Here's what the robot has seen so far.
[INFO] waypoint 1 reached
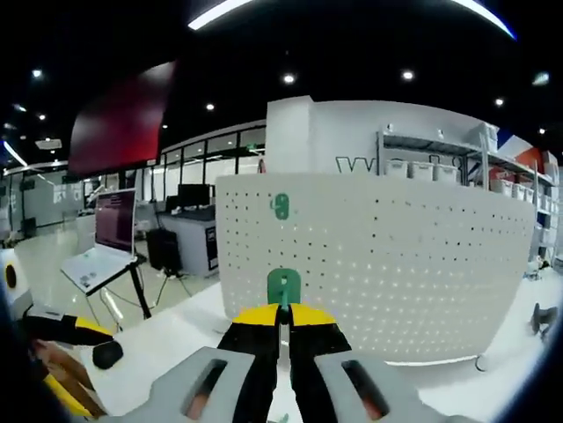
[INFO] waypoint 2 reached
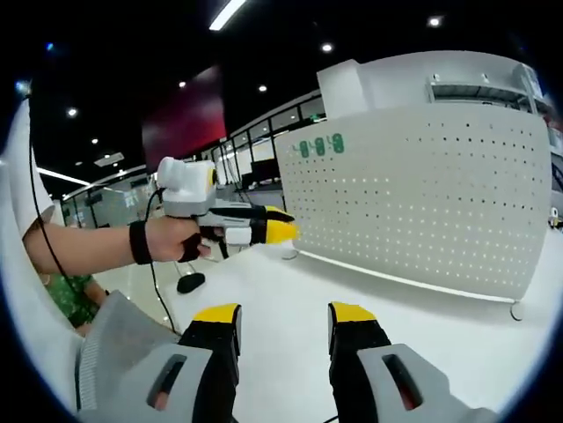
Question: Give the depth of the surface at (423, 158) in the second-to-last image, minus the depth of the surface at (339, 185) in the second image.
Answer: 1.59 m.

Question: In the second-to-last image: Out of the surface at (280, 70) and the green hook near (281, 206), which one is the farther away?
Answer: The surface at (280, 70).

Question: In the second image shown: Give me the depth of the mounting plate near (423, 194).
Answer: 0.27 m.

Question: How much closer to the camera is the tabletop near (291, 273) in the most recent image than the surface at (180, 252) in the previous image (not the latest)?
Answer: 1.67 m.

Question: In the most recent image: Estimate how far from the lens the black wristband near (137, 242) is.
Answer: 0.18 m.

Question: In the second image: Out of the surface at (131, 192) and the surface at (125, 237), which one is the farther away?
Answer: The surface at (131, 192).

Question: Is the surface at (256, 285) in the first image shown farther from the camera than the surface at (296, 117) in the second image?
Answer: No.

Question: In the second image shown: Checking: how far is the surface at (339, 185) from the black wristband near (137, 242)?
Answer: 0.41 m.

